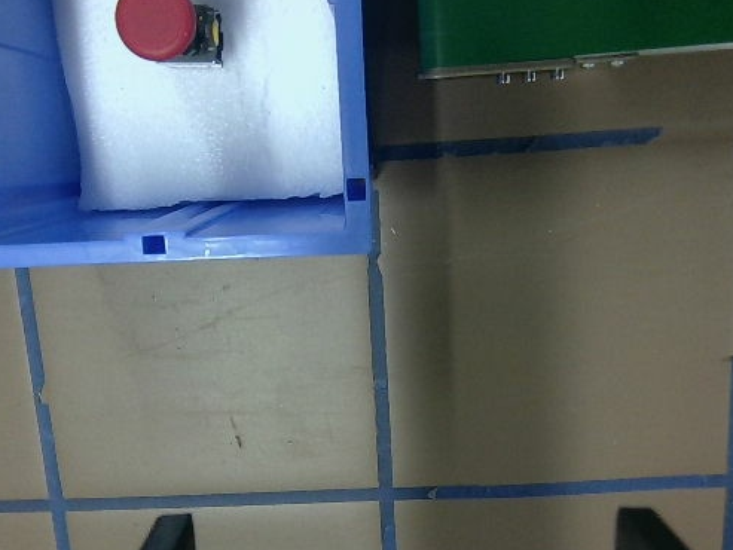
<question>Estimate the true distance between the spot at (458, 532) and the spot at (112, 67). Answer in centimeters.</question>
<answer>38.7 centimeters</answer>
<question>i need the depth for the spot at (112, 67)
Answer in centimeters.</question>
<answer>40.5 centimeters</answer>
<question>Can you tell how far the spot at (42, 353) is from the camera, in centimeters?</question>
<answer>47.5 centimeters</answer>
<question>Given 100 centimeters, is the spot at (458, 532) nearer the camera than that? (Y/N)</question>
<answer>Y</answer>
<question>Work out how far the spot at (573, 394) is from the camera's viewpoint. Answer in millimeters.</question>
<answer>474 millimeters</answer>
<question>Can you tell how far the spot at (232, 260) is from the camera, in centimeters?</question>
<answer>46.0 centimeters</answer>
